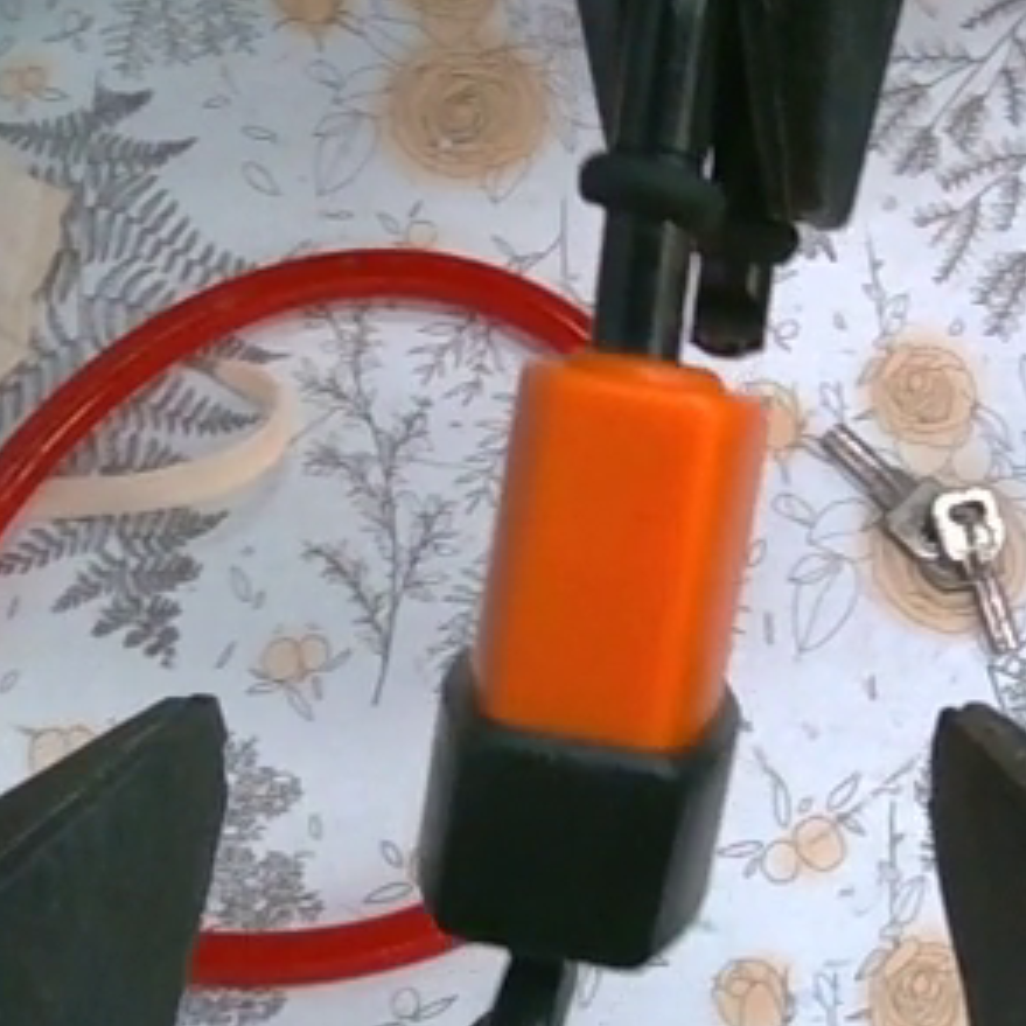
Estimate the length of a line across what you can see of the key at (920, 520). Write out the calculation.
Actual span ≈ 4.8 cm
Opposite edges: (850, 428), (969, 583)
Apparent span = √((969 − 850)² + (583 − 428)²) = 195 px
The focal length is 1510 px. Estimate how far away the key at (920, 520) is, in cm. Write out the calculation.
Distance from the camera = focal length × actual span ÷ apparent span = 1510 × 4.8 ÷ 195 = 37.2 cm
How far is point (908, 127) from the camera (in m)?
0.40
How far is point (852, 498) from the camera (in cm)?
37.4
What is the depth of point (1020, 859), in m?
0.12
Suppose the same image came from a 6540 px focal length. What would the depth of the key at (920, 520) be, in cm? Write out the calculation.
Distance from the camera = focal length × actual span ÷ apparent span = 6540 × 4.8 ÷ 195 = 161.0 cm
